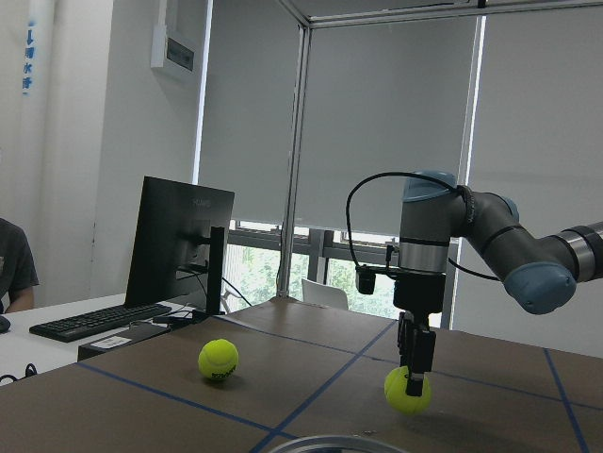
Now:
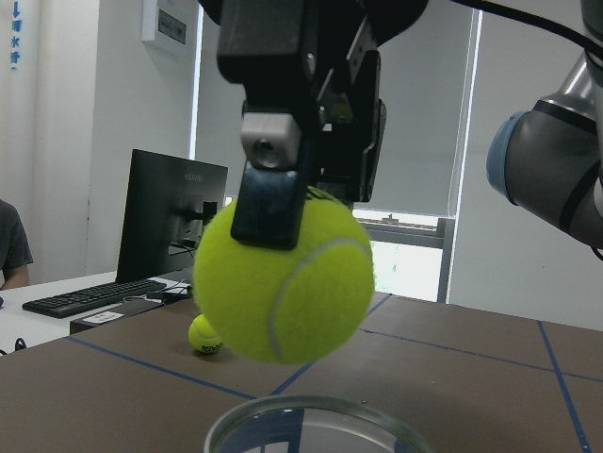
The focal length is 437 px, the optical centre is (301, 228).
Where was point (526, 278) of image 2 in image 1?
hidden
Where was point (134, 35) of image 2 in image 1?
[143, 62]
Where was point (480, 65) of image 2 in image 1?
[482, 93]
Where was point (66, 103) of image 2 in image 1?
[75, 127]
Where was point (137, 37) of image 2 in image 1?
[146, 64]
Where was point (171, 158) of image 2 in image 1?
[180, 184]
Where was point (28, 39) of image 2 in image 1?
[40, 65]
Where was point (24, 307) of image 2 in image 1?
[31, 330]
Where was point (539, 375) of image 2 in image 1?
[547, 404]
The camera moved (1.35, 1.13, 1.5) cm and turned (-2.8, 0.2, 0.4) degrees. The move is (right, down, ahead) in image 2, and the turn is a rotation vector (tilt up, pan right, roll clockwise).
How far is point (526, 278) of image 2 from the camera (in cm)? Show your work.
Match in image 1: hidden, so can't triangulate
Depth by eye ≈ 219.9 cm
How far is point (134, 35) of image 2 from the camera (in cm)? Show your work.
Match in image 1: (143, 62)
Lens distortion: small
Without the rotation = (143, 62) rotated by (2.8, -0.2, -0.4) degrees = (137, 38)
Disparity in x = 137 - 134 = 3 px, too small to triangulate
Depth by eye ≈ 240.9 cm
